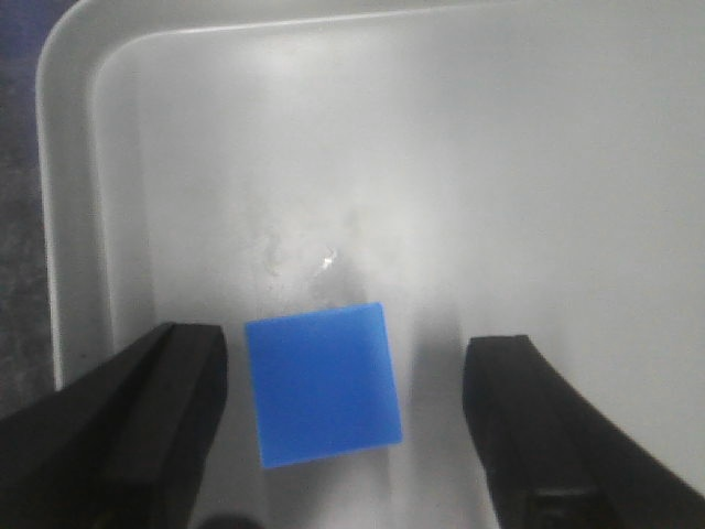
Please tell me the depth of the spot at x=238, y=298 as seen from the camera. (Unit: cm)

16.5 centimetres

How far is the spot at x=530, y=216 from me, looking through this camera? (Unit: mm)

179 millimetres

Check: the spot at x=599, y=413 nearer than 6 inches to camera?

yep

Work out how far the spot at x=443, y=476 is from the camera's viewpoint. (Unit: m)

0.165 metres

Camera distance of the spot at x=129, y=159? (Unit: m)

0.167 metres

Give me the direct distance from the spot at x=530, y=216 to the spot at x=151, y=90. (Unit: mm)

126 millimetres

